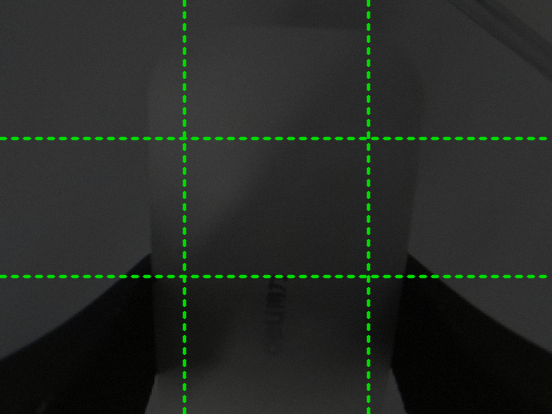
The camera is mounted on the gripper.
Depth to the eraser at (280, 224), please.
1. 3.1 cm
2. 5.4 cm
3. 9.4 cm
3.
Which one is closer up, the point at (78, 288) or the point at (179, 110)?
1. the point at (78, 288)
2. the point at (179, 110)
2.
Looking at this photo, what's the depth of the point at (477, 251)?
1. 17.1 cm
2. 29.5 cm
2.
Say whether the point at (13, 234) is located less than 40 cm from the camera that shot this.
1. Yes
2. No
1.
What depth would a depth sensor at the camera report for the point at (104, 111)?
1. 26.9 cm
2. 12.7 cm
1.
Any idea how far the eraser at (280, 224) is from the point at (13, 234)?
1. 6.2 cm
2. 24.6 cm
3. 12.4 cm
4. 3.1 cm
2.
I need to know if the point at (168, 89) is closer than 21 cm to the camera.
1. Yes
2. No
1.
